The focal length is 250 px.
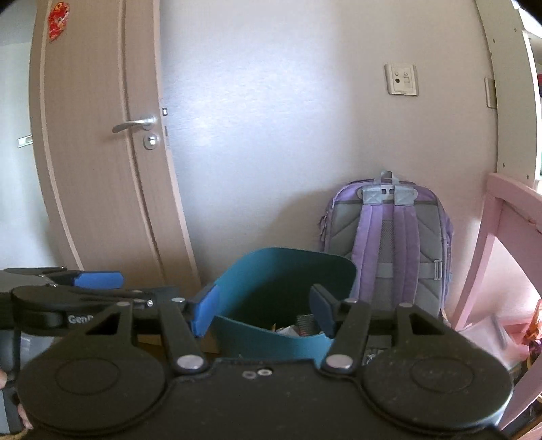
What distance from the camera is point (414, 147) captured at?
1.757 feet

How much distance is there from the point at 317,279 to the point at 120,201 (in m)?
0.70

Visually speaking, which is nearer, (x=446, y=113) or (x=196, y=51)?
(x=446, y=113)

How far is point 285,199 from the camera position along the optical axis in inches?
28.53

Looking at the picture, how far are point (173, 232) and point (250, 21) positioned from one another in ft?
2.30

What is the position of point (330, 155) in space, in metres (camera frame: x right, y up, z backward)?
(0.166, 0.190, -0.630)

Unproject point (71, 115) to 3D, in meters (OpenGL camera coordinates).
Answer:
(-0.724, 0.419, -0.650)

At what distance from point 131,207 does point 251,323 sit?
1.867 feet

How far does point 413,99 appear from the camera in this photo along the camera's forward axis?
1.600 feet

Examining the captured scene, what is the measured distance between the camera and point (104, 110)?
64.0 centimetres

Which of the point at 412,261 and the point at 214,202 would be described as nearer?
the point at 412,261

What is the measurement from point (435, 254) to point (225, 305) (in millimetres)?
467

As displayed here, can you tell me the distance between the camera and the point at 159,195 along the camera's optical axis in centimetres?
73.9

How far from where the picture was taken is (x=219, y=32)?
570 millimetres

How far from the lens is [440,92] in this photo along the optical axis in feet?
1.47

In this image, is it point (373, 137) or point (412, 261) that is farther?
point (373, 137)

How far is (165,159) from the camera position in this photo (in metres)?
0.69
